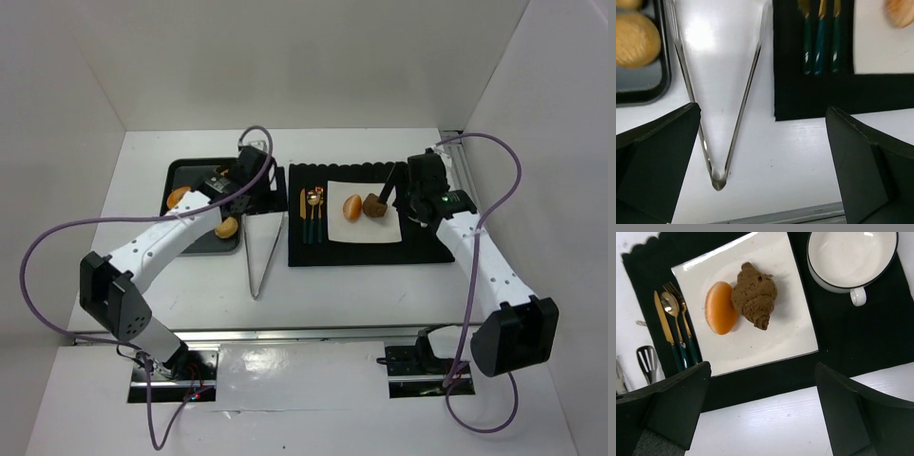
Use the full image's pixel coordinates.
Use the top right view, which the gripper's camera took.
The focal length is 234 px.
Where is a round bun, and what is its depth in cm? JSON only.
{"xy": [629, 40], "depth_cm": 26.1}
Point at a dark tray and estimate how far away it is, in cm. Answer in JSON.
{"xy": [623, 84], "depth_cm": 30.5}
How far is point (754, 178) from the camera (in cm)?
36.7
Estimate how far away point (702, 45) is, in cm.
31.6
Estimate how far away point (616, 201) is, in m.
0.074
